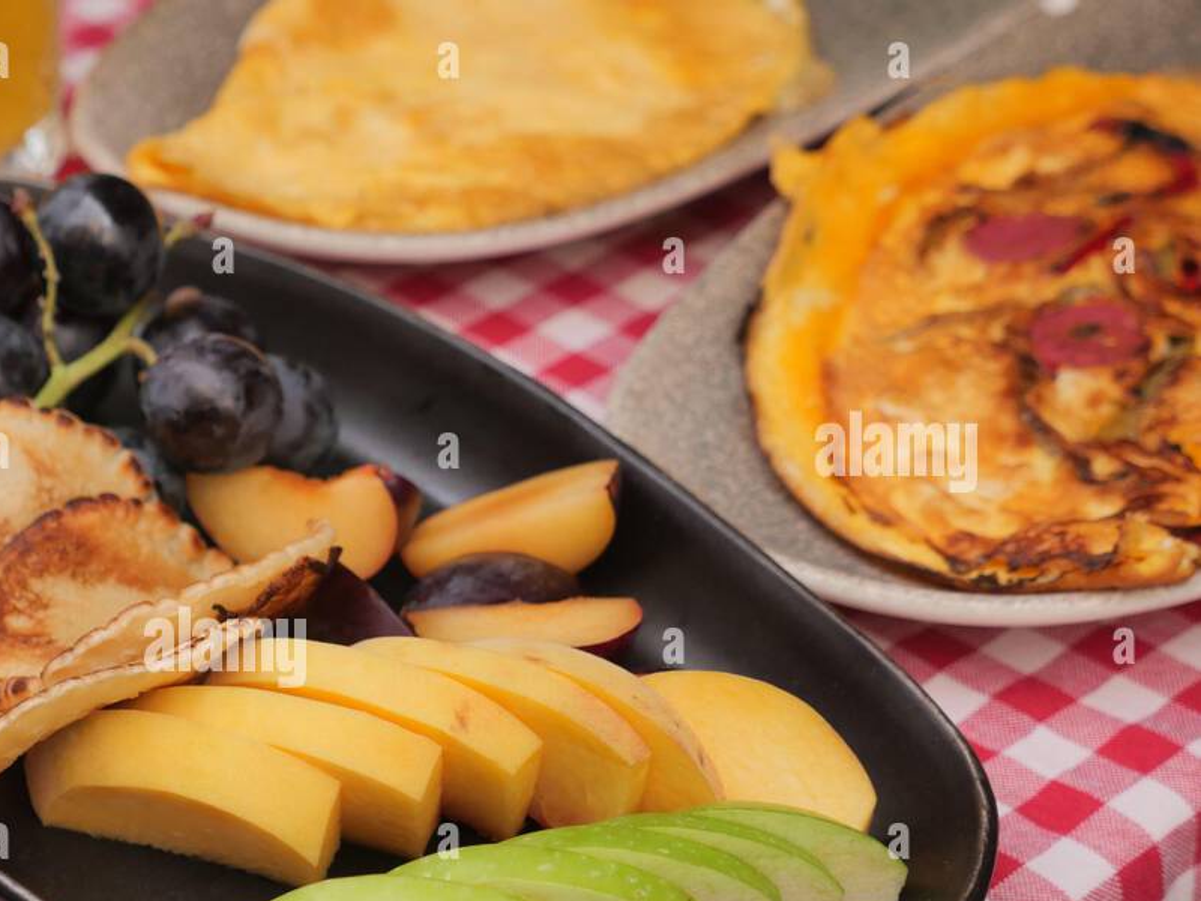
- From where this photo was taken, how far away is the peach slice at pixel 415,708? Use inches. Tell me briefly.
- It's about 23.0 inches away.
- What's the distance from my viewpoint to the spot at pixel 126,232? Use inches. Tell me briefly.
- 26.8 inches.
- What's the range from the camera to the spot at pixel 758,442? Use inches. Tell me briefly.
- Roughly 28.3 inches from the viewpoint.
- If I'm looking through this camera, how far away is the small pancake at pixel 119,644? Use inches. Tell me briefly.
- I'd estimate 23.4 inches.
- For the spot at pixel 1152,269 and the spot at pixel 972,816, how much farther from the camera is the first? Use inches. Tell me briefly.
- The spot at pixel 1152,269 is farther by 5.8 inches.
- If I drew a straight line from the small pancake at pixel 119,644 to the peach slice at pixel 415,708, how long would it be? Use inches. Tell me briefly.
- About 2.4 inches, straight-line.
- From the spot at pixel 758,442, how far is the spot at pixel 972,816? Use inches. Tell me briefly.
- Around 5.9 inches, point to point.
